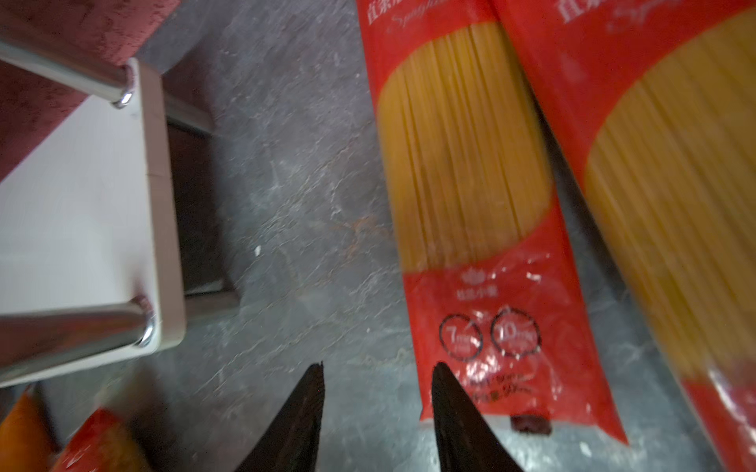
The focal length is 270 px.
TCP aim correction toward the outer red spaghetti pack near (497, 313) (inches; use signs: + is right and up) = (2.3, 0.1)
